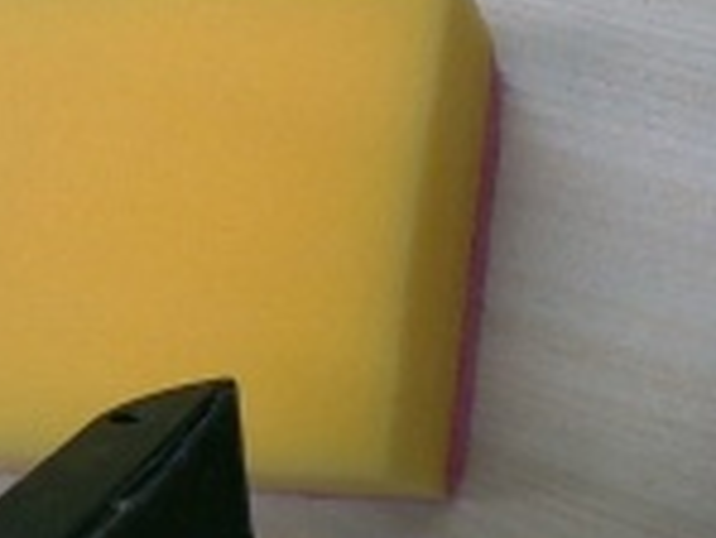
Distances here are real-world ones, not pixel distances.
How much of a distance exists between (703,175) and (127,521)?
0.341ft

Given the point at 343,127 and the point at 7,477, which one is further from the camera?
the point at 7,477

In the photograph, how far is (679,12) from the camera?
159 millimetres

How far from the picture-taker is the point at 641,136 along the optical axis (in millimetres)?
155

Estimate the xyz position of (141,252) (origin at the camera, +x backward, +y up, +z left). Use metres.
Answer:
(-0.140, 0.002, 0.026)

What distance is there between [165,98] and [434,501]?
6.4 cm

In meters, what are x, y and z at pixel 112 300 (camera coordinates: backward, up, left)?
(-0.139, -0.004, 0.029)

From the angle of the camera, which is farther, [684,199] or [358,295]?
[684,199]

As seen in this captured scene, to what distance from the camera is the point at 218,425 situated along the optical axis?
0.09 meters

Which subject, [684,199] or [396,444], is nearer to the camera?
[396,444]

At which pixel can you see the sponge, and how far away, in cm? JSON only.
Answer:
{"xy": [50, 204], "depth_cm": 14.6}

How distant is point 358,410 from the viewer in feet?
0.41

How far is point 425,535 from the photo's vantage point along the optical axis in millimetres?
148

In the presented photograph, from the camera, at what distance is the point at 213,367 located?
132 millimetres

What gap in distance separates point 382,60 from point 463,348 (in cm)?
4.1

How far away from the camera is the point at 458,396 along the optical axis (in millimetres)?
145

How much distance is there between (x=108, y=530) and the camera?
0.07 meters
